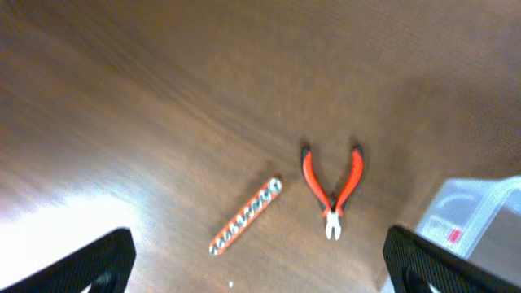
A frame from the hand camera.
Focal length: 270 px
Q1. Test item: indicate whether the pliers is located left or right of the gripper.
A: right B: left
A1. A: right

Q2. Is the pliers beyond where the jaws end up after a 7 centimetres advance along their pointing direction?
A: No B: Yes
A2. B: Yes

